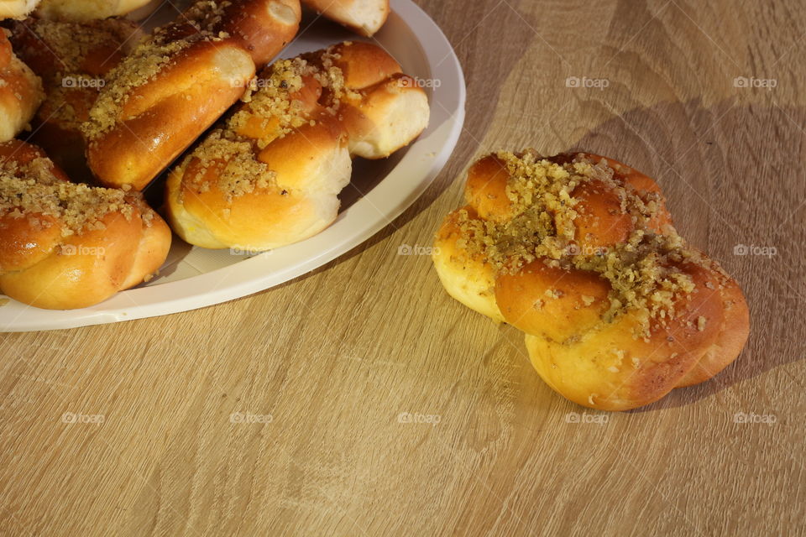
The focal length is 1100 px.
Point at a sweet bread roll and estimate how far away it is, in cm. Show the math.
Pixel: (589, 278)
Endpoints: (466, 192), (725, 366)
Apparent size = √((725 - 466)² + (366 - 192)²) = 312 px
Physical size ≈ 10.0 cm
Distance = focal length × physical size / apparent size = 1100 × 10.0 / 312 = 35.3 cm
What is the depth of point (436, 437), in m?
0.361
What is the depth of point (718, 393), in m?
0.370
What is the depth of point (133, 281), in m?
0.383
